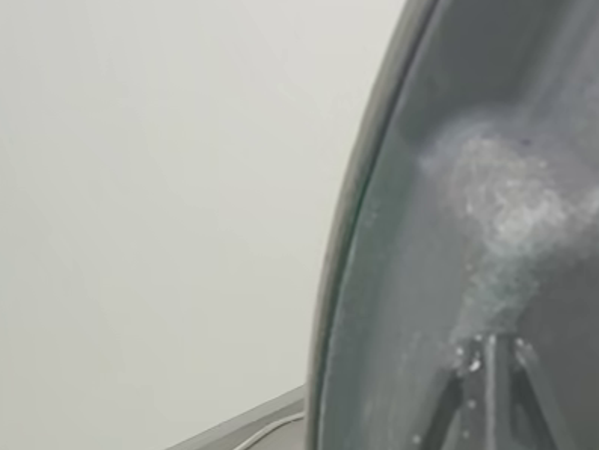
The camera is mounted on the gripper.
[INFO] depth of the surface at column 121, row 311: 967 mm
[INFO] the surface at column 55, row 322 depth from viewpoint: 948 mm
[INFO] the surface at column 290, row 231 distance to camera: 978 mm
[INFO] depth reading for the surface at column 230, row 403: 1050 mm
